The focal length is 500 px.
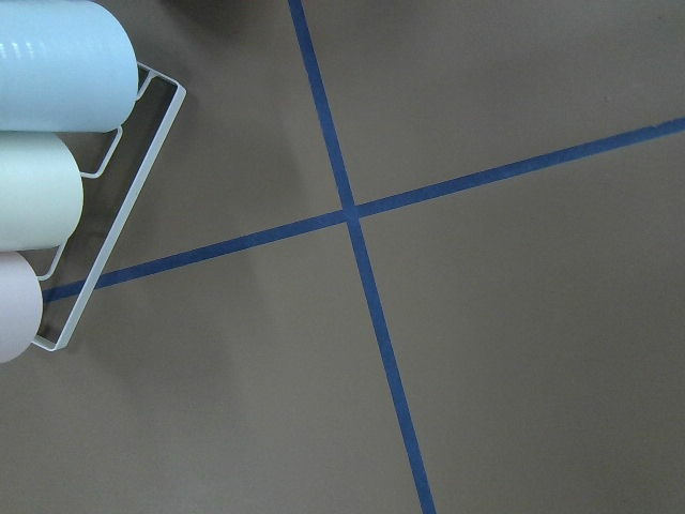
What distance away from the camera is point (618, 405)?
14.74 inches

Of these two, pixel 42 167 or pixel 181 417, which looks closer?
pixel 42 167

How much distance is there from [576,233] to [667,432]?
16.4 centimetres

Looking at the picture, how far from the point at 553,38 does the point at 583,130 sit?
0.073 m

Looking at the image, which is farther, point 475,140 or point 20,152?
point 475,140

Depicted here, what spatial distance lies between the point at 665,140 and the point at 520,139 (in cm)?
10.7

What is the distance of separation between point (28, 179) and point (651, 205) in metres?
0.416

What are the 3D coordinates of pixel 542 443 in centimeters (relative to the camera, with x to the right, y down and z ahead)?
(15.1, 14.0, 37.8)

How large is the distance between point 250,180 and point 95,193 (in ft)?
0.408

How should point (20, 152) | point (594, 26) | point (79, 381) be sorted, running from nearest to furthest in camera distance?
point (20, 152) → point (594, 26) → point (79, 381)

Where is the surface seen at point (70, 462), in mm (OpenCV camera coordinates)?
(-219, 162, 398)

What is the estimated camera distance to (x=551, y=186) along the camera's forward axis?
0.375 m

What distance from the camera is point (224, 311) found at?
1.277 feet

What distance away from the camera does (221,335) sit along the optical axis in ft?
1.278

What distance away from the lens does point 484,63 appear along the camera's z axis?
0.376m

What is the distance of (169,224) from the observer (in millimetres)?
390

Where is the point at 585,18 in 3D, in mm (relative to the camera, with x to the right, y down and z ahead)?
(182, -181, 371)

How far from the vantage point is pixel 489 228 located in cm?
37.8

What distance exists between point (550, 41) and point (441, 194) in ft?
0.459

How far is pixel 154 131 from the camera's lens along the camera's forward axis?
39.0 cm

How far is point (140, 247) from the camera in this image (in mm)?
392

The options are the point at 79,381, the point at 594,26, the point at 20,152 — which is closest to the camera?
the point at 20,152
